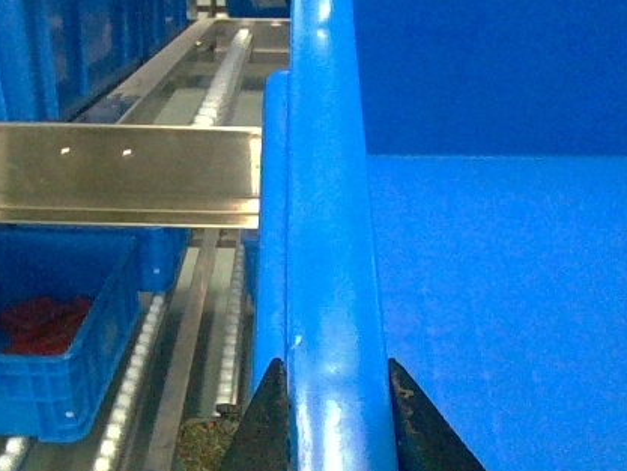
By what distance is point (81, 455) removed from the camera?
2.983 feet

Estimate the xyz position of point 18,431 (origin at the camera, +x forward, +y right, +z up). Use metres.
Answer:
(0.885, -0.440, -0.293)

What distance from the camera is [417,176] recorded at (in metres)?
0.314

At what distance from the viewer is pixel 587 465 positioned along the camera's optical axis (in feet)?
0.785

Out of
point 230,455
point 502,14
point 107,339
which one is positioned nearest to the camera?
point 230,455

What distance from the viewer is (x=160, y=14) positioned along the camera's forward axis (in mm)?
1077

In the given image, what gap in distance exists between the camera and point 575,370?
264mm

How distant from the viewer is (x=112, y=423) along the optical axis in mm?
941

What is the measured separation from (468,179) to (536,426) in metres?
0.124

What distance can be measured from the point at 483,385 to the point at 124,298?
2.942 ft

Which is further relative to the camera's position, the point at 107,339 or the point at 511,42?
the point at 107,339

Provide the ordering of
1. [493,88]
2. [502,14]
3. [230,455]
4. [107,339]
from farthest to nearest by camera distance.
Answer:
[107,339] > [493,88] > [502,14] > [230,455]

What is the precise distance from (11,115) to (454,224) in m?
0.420

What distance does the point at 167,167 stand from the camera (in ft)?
1.814

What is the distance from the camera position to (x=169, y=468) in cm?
87.9

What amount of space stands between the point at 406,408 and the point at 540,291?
0.716ft

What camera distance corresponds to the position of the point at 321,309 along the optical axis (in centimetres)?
9.6

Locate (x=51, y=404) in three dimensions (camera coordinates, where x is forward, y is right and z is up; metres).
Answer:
(0.856, -0.376, -0.243)

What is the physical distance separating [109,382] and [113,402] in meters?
0.032

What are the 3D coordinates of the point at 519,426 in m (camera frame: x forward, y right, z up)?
(0.247, 0.082, -0.076)

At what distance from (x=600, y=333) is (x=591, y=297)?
18 millimetres

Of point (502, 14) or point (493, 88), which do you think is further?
point (493, 88)

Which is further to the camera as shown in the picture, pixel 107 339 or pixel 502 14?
pixel 107 339
